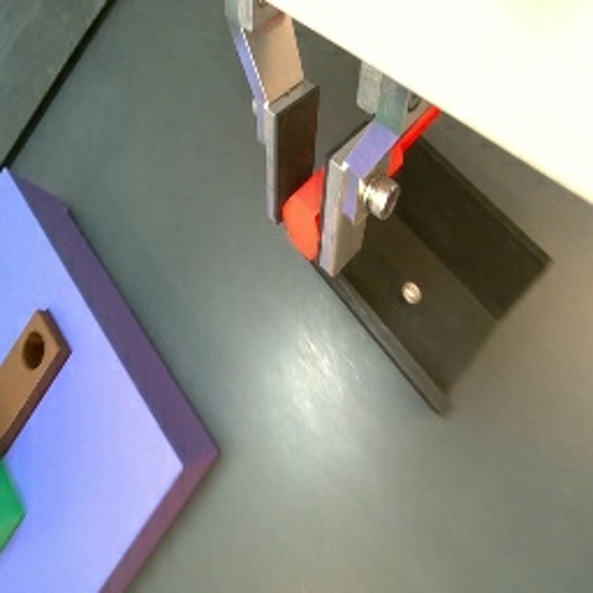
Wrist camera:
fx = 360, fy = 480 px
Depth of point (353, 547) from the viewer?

0.232 metres

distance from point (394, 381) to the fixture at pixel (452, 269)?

0.065 metres

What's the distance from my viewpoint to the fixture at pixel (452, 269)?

0.230 metres

